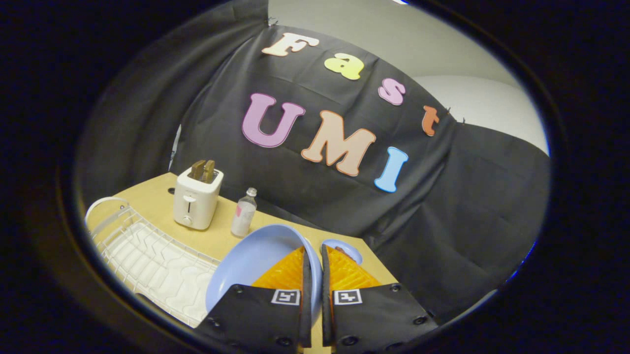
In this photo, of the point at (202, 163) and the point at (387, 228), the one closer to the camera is the point at (202, 163).
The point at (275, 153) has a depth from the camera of 79cm.
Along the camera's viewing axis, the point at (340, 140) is 83cm out.
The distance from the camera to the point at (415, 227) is 96cm.
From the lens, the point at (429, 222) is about 88cm away.
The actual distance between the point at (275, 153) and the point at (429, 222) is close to 111cm.
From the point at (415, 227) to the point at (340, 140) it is 86cm.
